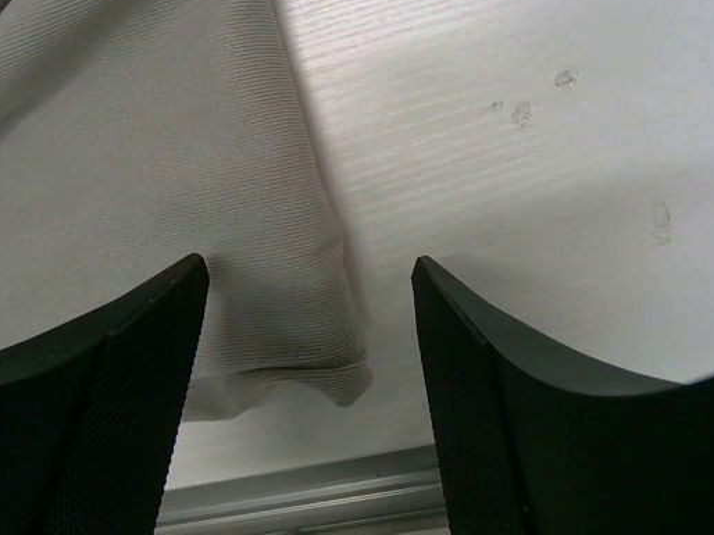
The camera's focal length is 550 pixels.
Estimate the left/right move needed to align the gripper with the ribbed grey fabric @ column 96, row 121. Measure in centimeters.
From here, 6.7 cm to the left.
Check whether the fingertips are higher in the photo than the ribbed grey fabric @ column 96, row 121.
No.
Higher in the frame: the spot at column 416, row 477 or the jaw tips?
The jaw tips are higher in the frame.
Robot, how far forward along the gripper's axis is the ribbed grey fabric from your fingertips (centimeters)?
The ribbed grey fabric is 4.4 cm ahead.
